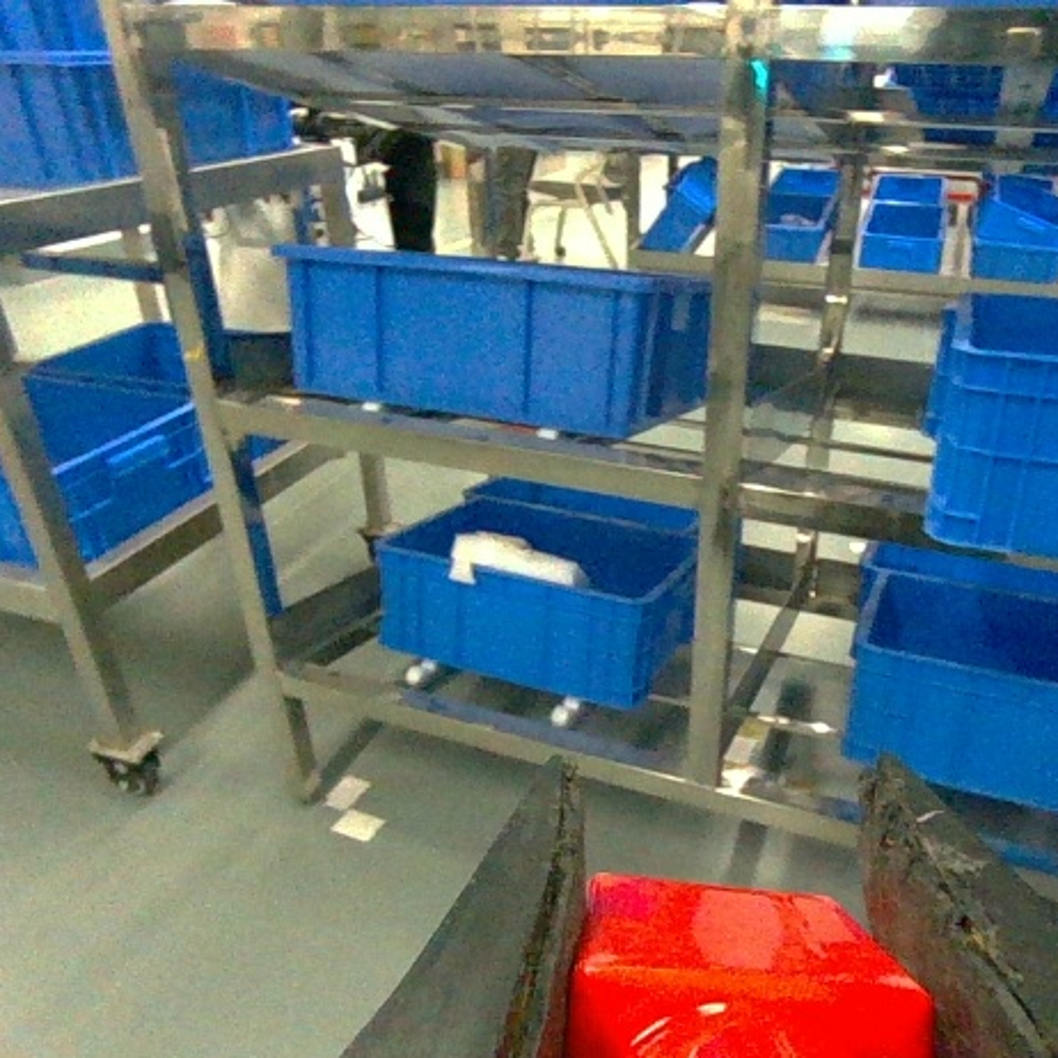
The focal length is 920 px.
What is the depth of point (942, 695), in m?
1.103
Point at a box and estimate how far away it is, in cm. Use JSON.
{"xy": [589, 353], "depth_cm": 98.8}
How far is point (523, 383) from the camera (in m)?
1.028
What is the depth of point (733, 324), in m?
0.839
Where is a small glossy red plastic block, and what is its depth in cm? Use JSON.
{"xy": [711, 995], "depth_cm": 7.4}
